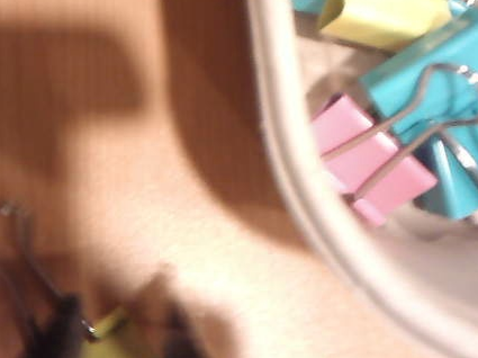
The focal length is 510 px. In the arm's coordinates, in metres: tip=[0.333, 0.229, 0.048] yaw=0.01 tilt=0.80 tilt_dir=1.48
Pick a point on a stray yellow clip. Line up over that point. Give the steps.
Stray yellow clip: at (105, 356)
Where the gripper would land: (117, 298)
Error right in the image ≈ -0.002 m
Error up in the image ≈ -0.010 m
Image right, in the arm's axes = (cos(yaw), sin(yaw)) = (cos(0.01), sin(0.01)) = (1.000, 0.010)
Image up, in the arm's axes = (-sin(yaw), cos(yaw)) = (-0.010, 1.000)
Move = error right · image right + error up · image up = -0.002 · (1.000, 0.010) + (-0.010) · (-0.010, 1.000) = (-0.002, -0.010) m
New position = tip + move = (0.333, 0.229) + (-0.002, -0.010) = (0.331, 0.219) m
Distance to move = √((-0.002)² + (-0.010)²) = 0.010 m
Lined up before the move (within 0.02 m)? 0.010 < 0.02, so yes
